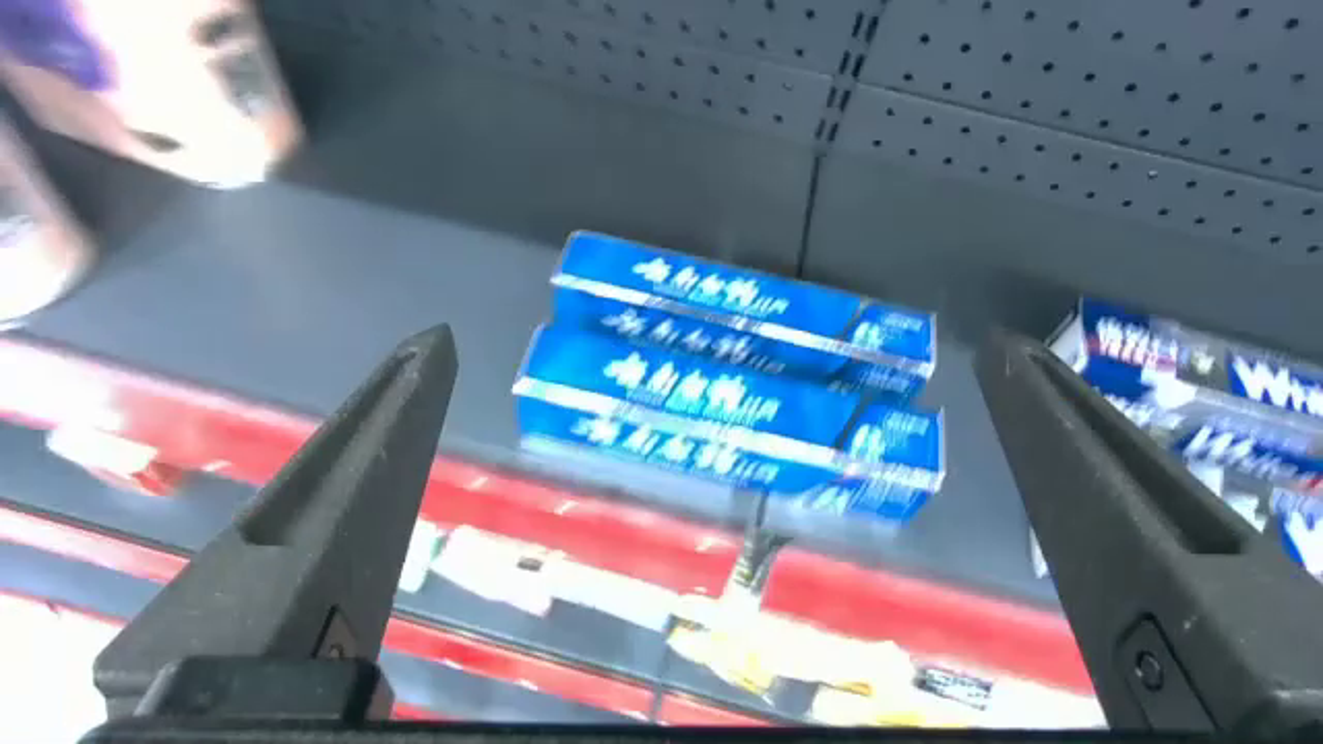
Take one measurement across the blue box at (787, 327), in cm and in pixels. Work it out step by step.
True size ≈ 17.7 cm
Endpoints: (556, 273), (934, 362)
Apparent size = √((934 − 556)² + (362 − 273)²) = 388 px
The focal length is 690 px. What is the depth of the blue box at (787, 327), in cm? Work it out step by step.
Depth = focal length × true size / apparent size = 690 × 17.7 / 388 = 31.5 cm
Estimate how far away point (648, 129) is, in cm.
45.5
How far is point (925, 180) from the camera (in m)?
0.46
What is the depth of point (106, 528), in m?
0.68
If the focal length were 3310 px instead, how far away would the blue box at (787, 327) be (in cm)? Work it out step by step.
Depth = focal length × true size / apparent size = 3310 × 17.7 / 388 = 151.0 cm
